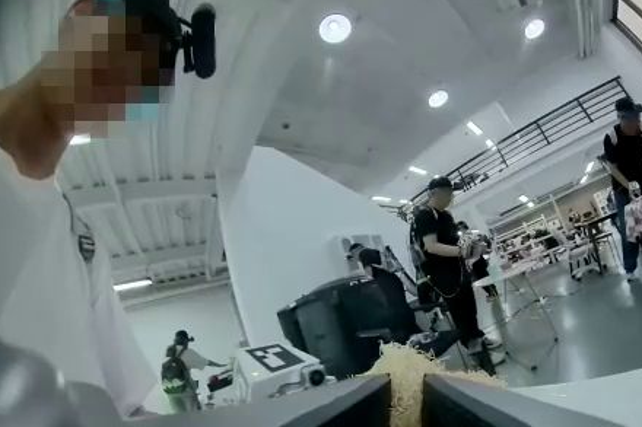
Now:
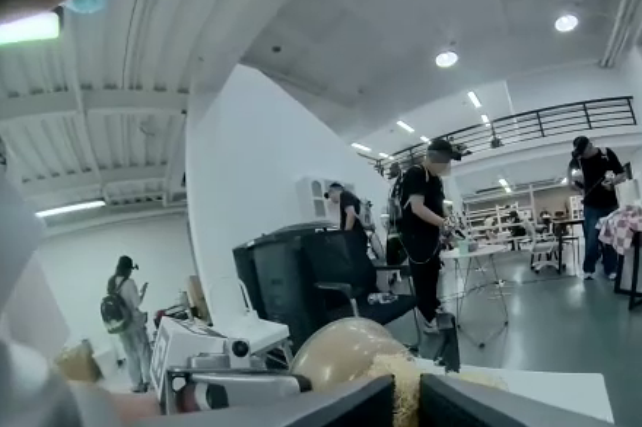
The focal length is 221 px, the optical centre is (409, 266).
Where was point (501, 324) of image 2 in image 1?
[550, 341]
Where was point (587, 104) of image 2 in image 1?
[580, 98]
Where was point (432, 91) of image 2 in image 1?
[434, 131]
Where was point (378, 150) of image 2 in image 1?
[398, 198]
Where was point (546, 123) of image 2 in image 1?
[548, 130]
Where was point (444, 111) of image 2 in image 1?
[450, 147]
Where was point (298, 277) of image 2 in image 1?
[339, 330]
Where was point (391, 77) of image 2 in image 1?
[393, 129]
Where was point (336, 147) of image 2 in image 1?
[359, 204]
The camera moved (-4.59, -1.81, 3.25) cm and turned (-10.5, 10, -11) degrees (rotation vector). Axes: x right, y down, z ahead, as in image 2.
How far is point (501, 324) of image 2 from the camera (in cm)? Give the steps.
Match in image 1: (550, 341)
Lens distortion: too large to triangulate
Estimated depth ≈ 181.5 cm
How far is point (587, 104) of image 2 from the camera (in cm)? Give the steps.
Match in image 1: (580, 98)
Lens distortion: too large to triangulate
Estimated depth ≈ 386.4 cm
